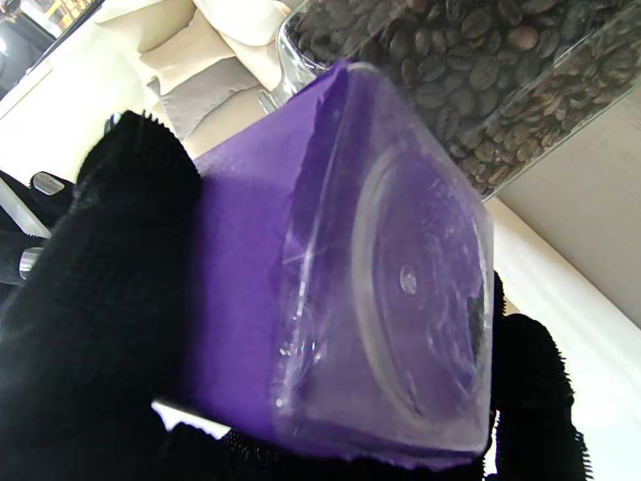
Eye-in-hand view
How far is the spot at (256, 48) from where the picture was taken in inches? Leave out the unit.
31.0
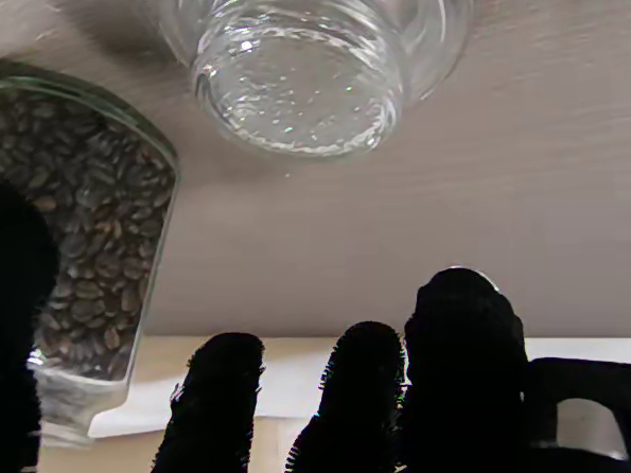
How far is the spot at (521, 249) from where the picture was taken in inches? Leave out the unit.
13.8
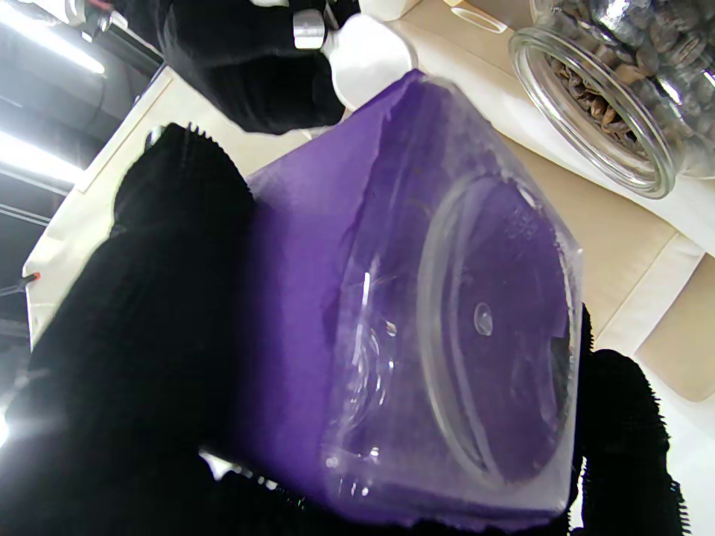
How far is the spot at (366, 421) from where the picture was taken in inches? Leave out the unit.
2.3
